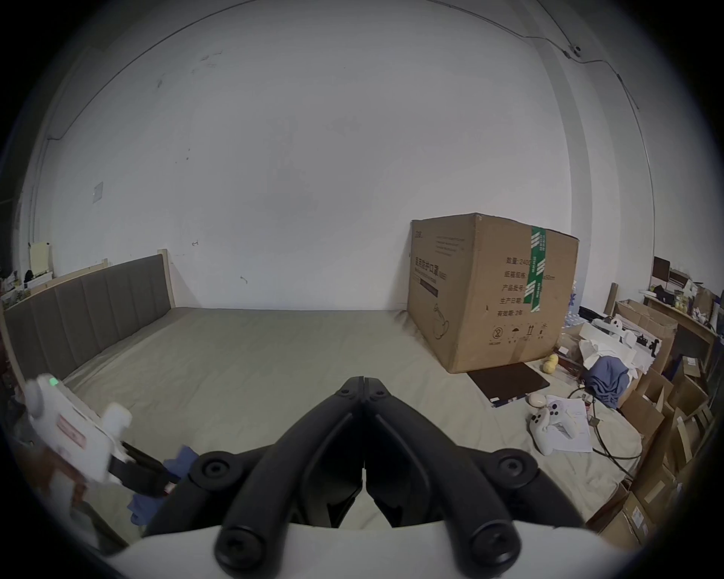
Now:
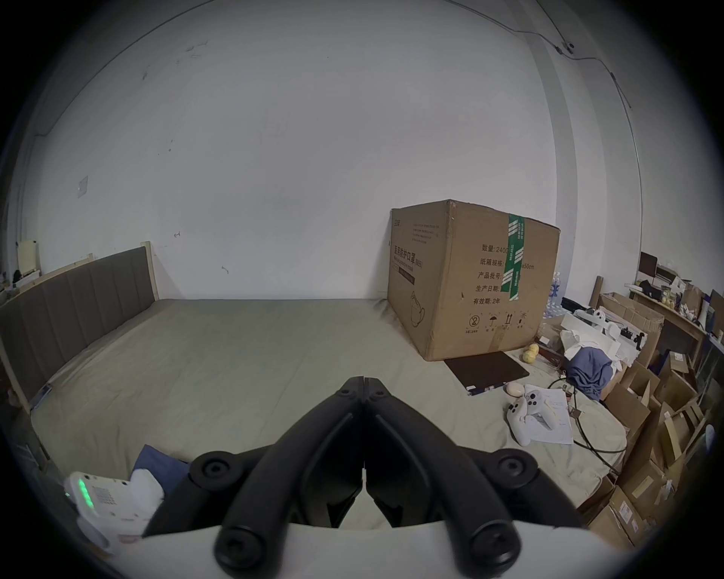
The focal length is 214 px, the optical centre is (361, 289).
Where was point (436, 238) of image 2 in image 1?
[461, 250]
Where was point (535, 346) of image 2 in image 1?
[555, 356]
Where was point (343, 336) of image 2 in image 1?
[366, 348]
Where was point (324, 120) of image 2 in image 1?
[343, 131]
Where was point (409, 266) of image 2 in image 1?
[431, 278]
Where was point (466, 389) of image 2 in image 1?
[490, 401]
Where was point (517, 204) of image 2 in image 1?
[533, 215]
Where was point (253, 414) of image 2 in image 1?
[279, 428]
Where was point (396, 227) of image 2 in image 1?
[417, 239]
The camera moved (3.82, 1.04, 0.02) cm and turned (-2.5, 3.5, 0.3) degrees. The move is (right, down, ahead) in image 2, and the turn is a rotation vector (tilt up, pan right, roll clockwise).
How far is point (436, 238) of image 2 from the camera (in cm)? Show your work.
Same point in image 1: (461, 250)
Lens distortion: too large to triangulate
Estimated depth ≈ 59.4 cm
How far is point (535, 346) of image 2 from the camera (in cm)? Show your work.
Same point in image 1: (555, 356)
Lens distortion: too large to triangulate
Estimated depth ≈ 62.5 cm
